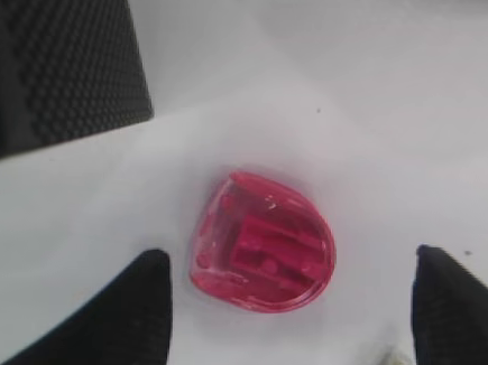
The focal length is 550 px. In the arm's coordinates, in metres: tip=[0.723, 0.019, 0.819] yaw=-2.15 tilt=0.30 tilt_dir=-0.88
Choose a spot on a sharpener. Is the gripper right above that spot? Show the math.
Sharpener: pixel (261, 258)
Spot straight below the gripper: (279, 243)
Gap right in the picture ~ -0.006 m
Gap up in the picture ~ -0.004 m
Picture right, in the arm's axes = (cos(yaw), sin(yaw)) = (cos(-2.15), sin(-2.15)) = (-0.547, -0.837)
Picture up, in the arm's axes = (-sin(yaw), cos(yaw)) = (0.837, -0.547)
Move = gap right * picture right + gap up * picture up = -0.006 * (-0.547, -0.837) + (-0.004) * (0.837, -0.547) = (0.000, 0.007) m
Target = tip + move = (0.723, 0.019) + (0.000, 0.007) = (0.723, 0.026) m
Distance to move = sqrt(0.000**2 + 0.007**2) = 0.007 m
Lined up (within 0.02 m)? 0.007 < 0.02, so yes
